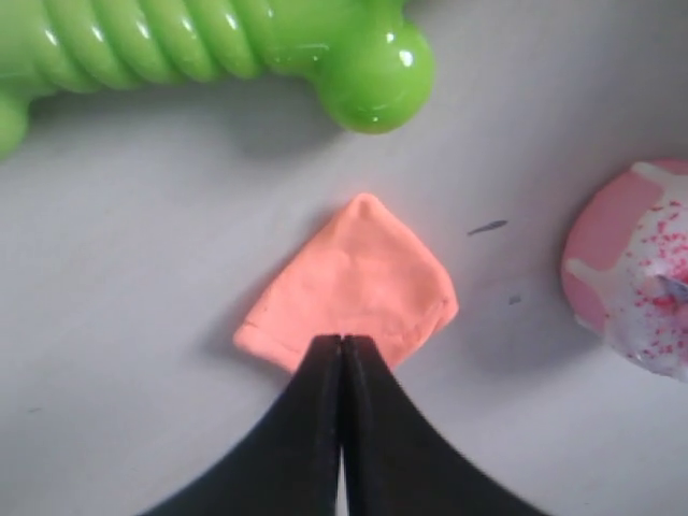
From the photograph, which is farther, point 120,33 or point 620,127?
point 620,127

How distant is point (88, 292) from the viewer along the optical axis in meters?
0.165

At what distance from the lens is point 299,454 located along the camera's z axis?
0.071m

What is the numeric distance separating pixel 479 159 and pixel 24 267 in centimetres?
14.2

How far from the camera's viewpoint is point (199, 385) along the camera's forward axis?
0.184 metres

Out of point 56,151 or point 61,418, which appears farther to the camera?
point 61,418

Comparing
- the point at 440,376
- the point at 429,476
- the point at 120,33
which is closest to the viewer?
the point at 429,476

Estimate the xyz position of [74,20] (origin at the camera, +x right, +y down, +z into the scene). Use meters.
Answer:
(-0.057, -0.046, 0.115)

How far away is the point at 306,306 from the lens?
171mm

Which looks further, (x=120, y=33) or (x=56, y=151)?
(x=56, y=151)

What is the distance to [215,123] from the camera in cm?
15.2

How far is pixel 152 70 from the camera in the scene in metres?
0.121

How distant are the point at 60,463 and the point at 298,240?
11.6 centimetres

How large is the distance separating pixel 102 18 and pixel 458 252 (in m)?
0.124

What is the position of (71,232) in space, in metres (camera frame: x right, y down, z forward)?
(-0.079, 0.000, 0.157)

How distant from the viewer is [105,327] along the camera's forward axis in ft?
0.557

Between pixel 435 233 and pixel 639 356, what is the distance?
0.072 meters

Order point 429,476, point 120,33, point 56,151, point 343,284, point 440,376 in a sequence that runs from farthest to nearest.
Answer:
point 440,376 > point 343,284 > point 56,151 > point 120,33 > point 429,476

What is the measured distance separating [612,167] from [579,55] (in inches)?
1.57

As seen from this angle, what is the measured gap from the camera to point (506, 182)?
0.174 metres

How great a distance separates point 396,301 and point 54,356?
0.364 ft

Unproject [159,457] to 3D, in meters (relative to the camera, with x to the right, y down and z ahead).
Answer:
(-0.066, 0.081, 0.193)

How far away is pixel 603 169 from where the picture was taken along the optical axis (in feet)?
0.583
